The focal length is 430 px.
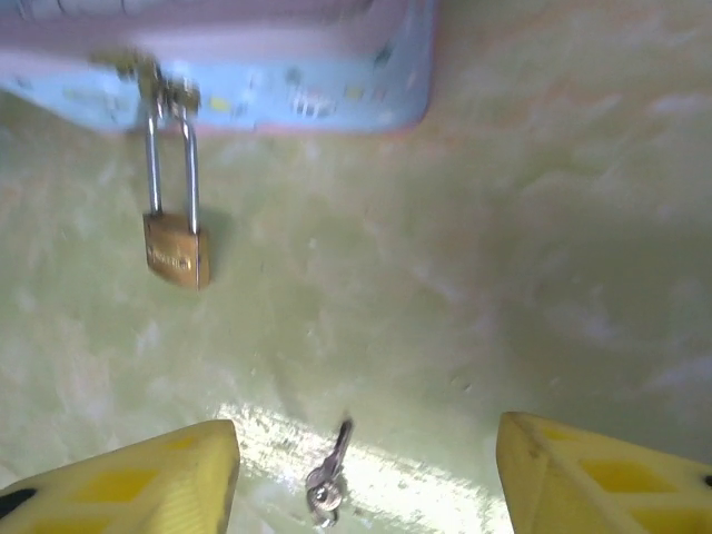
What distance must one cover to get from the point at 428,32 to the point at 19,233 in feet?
0.744

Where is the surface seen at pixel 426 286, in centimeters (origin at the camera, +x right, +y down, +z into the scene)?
(2.5, 0.7, 16.3)

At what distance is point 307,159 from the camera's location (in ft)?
0.598

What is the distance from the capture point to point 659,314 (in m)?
0.141

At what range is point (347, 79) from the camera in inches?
5.21

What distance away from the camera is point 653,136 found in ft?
0.479

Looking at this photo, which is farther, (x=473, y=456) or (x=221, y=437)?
(x=473, y=456)

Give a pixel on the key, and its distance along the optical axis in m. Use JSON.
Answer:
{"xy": [329, 476], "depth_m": 0.166}

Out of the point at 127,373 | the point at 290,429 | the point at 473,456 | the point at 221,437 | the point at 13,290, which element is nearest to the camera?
the point at 221,437

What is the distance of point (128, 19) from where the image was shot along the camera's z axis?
12.0cm

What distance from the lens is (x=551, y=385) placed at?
14.8cm

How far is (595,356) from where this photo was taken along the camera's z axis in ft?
0.475

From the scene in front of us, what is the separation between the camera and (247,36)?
0.362 ft

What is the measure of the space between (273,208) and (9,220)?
0.514ft

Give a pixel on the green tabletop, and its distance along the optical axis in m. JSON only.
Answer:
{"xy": [534, 278], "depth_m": 0.153}

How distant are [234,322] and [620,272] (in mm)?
149

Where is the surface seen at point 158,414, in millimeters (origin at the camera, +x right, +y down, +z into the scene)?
(-89, 65, 191)

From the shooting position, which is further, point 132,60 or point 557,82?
point 557,82

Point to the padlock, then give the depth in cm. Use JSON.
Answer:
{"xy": [176, 251], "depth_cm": 17.5}
